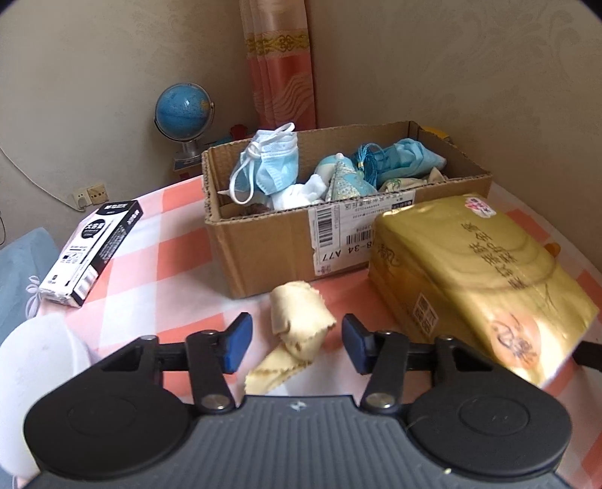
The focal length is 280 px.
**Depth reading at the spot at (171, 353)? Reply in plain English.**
Its depth is about 8.8 centimeters.

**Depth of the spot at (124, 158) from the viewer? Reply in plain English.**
Around 96.0 centimeters.

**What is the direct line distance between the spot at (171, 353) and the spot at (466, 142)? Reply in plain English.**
About 42.8 centimeters, straight-line.

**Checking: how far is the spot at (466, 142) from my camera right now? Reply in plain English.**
33.3 centimeters or so.

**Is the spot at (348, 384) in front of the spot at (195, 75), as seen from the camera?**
yes

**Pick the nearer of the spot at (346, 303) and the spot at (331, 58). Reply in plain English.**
That would be the spot at (346, 303).

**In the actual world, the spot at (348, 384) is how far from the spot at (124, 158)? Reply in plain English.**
The distance is about 120.4 centimeters.

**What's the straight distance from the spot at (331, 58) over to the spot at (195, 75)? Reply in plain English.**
I get 60.5 centimeters.

